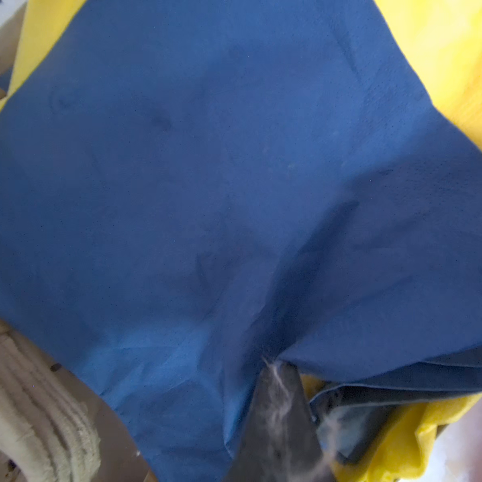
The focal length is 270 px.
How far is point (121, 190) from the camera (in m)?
0.112
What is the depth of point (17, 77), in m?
0.103
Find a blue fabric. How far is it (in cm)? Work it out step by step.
Location: (219, 199)
Opposite edges: (112, 407), (416, 77)
Apparent size = sqrt((416 - 112)^2 + (407 - 77)^2) = 449 px
True size ≈ 17.3 cm
Depth = focal length * true size / apparent size = 270 * 17.3 / 449 = 10.4 cm
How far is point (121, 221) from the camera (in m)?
0.113
